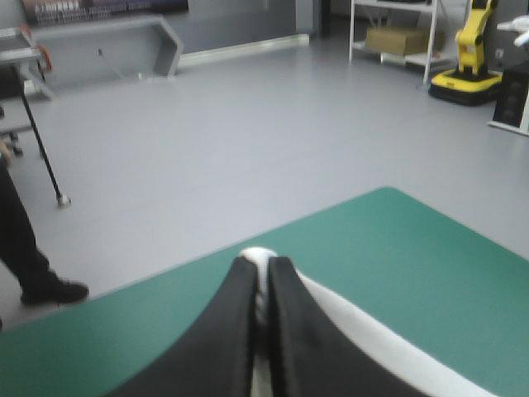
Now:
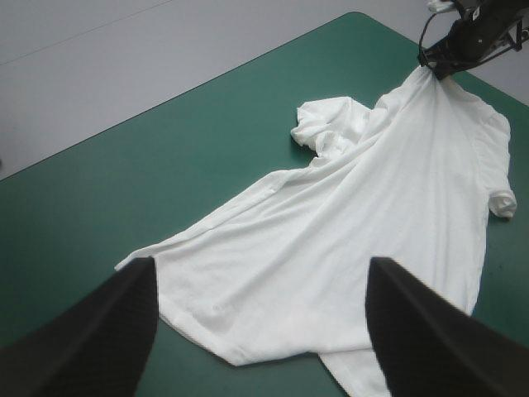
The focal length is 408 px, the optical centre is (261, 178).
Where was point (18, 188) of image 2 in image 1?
[116, 306]
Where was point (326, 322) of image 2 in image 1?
out of view
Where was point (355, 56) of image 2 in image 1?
[385, 221]
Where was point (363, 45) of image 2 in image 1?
[392, 212]
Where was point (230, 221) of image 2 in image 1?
hidden
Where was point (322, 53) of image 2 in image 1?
[357, 217]
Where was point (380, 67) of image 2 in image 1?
[406, 230]
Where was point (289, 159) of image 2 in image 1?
hidden
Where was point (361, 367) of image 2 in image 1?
out of view
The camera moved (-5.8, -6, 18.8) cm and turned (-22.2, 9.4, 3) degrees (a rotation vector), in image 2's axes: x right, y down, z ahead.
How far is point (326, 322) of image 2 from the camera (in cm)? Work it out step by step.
In image 1: out of view, so can't triangulate
Depth by eye: about 49.8 cm
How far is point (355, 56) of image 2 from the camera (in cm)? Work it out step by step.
In image 1: (385, 221)
Lens distortion: small
With the camera's turn undone = (385, 221) rotated by (22.2, -9.4, -3) degrees = (315, 56)
Parallax in x = 315 - 355 = -40 px
Pixels from centre = 315 - 261 = 54 px
Depth = (focal length * move right - pixels from centre * move ahead) / parallax = (408 * (-5.8) - 54 * 18.8) / (-40) = (-2366.4 - 1015.2) / (-40) = -3381.6 / (-40) = 84.5 cm
